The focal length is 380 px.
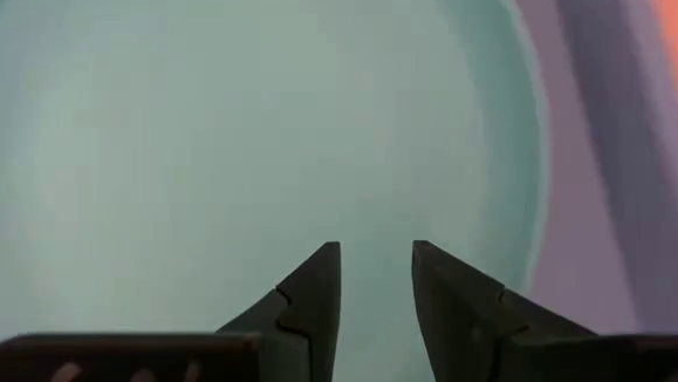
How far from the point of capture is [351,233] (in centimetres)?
15.7

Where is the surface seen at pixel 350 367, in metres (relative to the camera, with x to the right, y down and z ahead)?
(0.005, 0.070, 0.151)

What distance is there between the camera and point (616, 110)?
14.1cm

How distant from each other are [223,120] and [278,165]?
0.03 meters

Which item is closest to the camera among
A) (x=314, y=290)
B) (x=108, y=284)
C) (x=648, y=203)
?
(x=314, y=290)

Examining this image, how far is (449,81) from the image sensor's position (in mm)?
163

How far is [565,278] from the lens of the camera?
0.15 m

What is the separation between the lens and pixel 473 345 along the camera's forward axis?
0.07 m

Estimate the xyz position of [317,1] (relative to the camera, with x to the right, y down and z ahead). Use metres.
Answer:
(-0.010, -0.086, 0.171)

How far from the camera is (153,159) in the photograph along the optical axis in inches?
6.64

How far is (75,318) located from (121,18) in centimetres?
13.8

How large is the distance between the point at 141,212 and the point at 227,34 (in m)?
0.09

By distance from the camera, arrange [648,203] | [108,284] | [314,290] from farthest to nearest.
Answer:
[108,284]
[648,203]
[314,290]

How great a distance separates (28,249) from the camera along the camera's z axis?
168 mm

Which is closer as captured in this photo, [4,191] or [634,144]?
[634,144]

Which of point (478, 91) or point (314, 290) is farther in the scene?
point (478, 91)

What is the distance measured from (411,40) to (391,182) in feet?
0.21

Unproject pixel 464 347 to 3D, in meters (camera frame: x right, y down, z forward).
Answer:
(0.024, 0.030, 0.072)

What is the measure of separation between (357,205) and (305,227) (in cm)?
2.4

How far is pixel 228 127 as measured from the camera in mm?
167

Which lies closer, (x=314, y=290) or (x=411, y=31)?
(x=314, y=290)

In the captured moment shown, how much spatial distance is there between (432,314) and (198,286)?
0.360ft

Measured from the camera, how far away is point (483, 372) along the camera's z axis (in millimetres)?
65
